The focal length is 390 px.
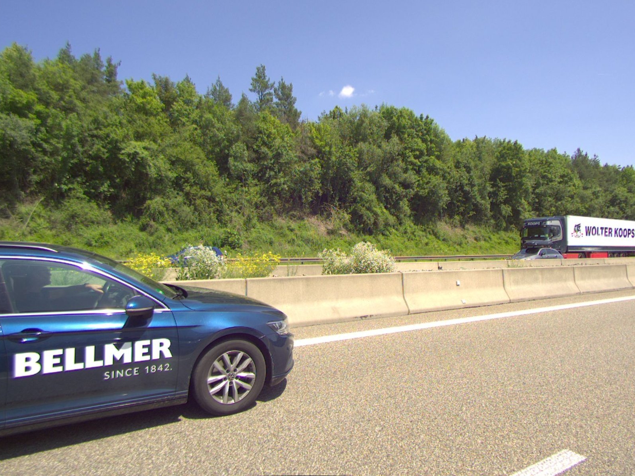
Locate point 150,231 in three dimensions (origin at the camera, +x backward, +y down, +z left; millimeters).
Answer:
(-30502, -522, 13155)

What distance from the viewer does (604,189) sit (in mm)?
75673

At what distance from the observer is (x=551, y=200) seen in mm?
66841

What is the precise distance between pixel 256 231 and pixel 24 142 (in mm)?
18301

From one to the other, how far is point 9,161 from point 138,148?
9448 millimetres

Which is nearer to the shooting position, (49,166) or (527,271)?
(527,271)

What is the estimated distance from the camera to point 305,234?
37153 mm

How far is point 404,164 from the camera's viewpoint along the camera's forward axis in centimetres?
4870

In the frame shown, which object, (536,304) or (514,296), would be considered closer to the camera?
(536,304)

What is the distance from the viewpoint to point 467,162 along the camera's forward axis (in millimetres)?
54858

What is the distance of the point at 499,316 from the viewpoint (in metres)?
7.73

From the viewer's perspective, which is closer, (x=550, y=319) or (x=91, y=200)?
(x=550, y=319)

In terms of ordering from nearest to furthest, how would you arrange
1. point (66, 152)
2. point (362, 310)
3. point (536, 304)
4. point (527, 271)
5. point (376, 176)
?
point (362, 310) < point (536, 304) < point (527, 271) < point (66, 152) < point (376, 176)

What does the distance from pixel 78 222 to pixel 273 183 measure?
683 inches

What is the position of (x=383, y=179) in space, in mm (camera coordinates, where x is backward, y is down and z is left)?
(-44727, -6405, -7519)

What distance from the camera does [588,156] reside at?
81.3m

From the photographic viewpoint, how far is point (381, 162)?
47294 mm

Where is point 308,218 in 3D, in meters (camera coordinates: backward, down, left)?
(-41.15, -1.95, 0.94)

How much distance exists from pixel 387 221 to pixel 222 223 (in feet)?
65.5

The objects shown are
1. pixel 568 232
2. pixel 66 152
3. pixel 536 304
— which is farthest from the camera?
pixel 568 232

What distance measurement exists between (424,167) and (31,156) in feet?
142

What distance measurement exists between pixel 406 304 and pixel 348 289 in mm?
1465

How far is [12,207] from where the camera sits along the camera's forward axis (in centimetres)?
2802
